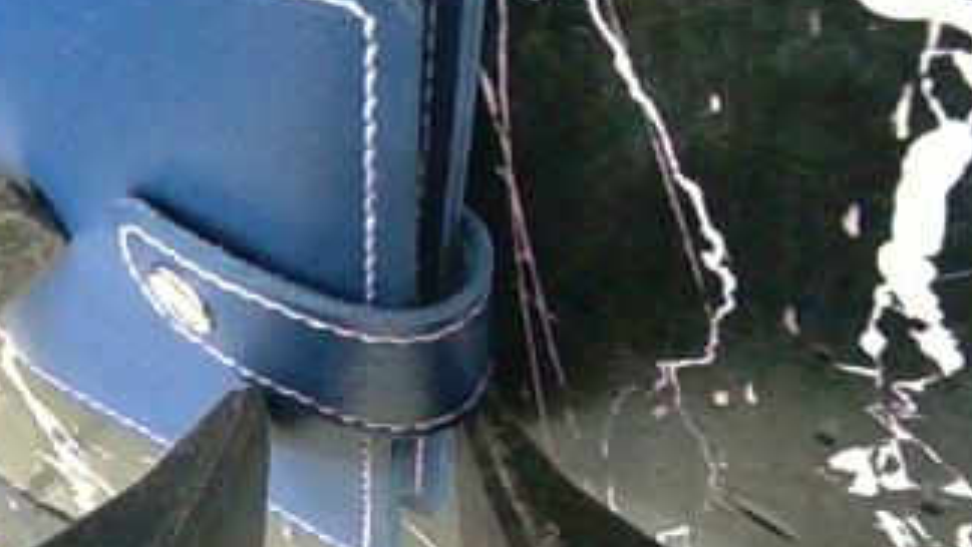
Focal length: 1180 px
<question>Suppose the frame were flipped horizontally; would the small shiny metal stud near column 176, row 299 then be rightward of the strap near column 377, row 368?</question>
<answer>yes</answer>
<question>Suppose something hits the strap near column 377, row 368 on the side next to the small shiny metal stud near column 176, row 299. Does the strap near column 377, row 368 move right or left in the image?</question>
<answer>right</answer>
